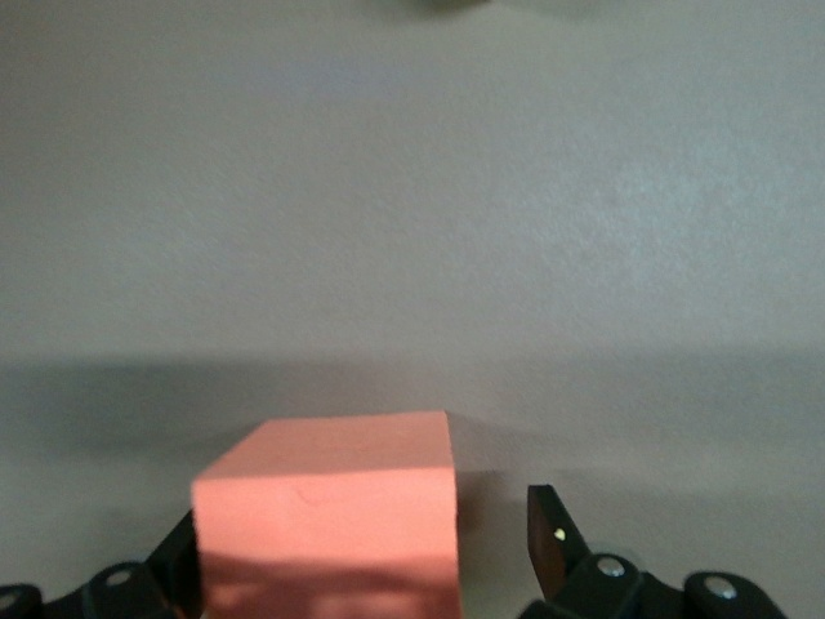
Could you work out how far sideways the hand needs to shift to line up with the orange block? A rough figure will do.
0.01 m to the left.
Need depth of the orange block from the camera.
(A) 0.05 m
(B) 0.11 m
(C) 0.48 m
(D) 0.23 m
B
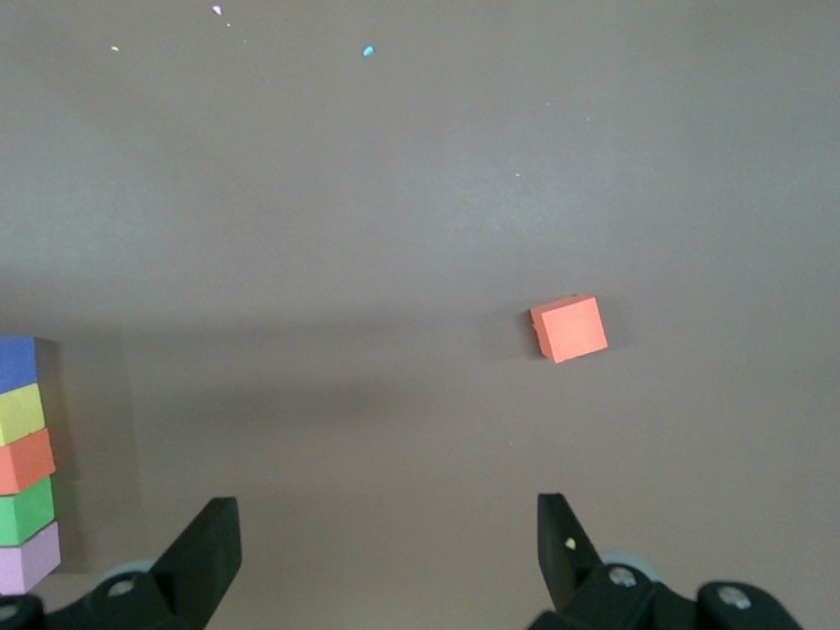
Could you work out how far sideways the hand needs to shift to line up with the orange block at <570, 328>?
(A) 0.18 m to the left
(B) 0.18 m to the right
B
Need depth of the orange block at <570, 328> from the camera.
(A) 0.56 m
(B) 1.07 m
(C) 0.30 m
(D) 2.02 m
A
